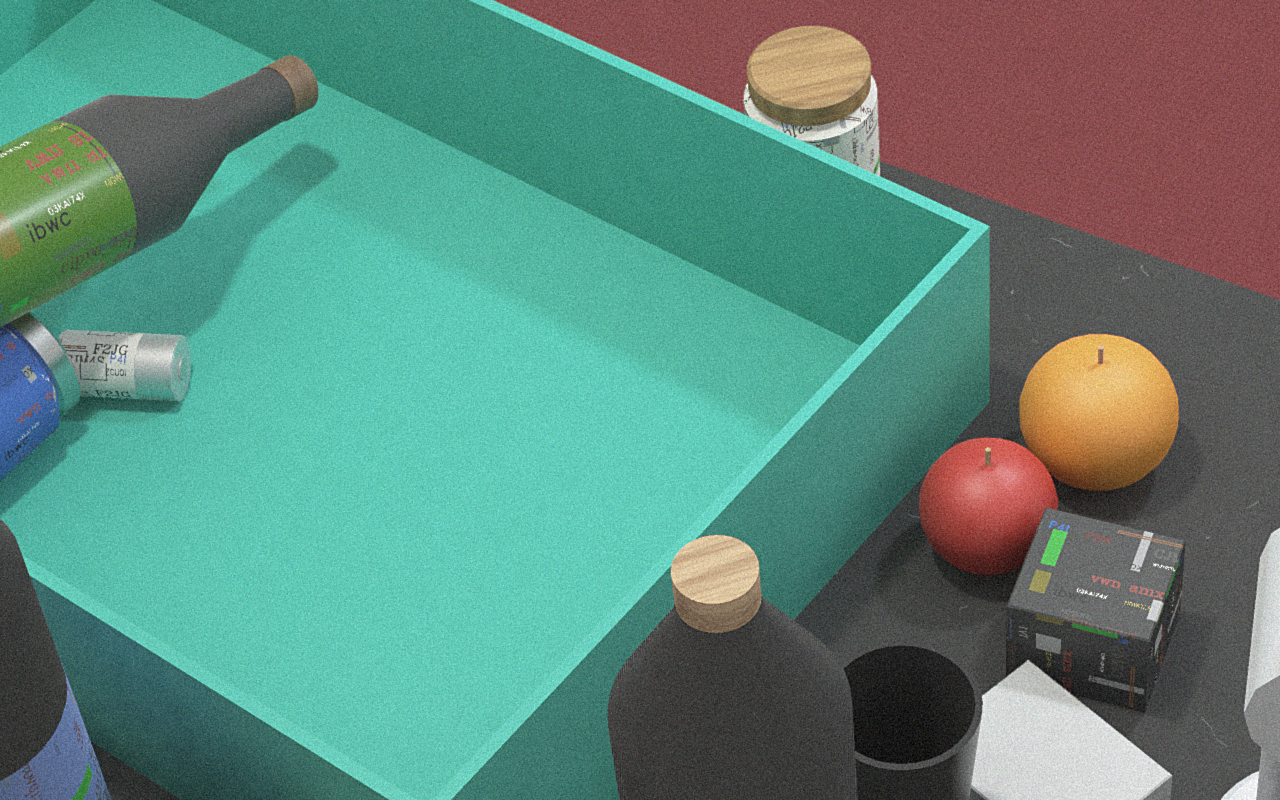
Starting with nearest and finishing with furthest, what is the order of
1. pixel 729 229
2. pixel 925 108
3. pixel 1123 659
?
pixel 1123 659 < pixel 729 229 < pixel 925 108

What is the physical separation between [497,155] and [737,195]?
17.2 centimetres

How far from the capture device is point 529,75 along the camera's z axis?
61.72 inches

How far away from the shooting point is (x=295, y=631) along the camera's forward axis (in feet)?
4.74

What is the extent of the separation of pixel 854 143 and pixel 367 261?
0.28 m

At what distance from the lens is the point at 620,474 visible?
149.2cm

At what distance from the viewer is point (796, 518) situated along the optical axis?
1.38m

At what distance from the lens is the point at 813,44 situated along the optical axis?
1.50 m

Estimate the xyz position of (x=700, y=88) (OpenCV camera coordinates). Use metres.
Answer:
(0.061, -0.312, 3.092)

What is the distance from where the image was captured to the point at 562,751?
1.29 metres

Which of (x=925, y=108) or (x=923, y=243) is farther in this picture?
(x=925, y=108)

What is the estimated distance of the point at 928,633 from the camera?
1415 millimetres

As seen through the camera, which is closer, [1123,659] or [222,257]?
[1123,659]

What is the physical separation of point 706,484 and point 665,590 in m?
0.18

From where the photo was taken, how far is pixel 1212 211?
2.92 metres

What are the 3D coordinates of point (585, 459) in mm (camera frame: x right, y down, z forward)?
(-26, 29, 1500)

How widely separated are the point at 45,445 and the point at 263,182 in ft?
0.67
